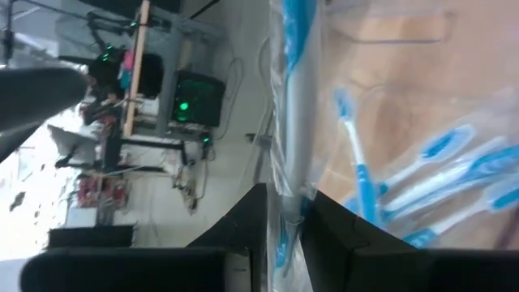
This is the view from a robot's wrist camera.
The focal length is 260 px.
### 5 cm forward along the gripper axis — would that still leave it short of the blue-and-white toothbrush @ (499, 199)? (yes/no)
No.

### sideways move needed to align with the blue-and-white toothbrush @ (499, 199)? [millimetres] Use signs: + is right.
114

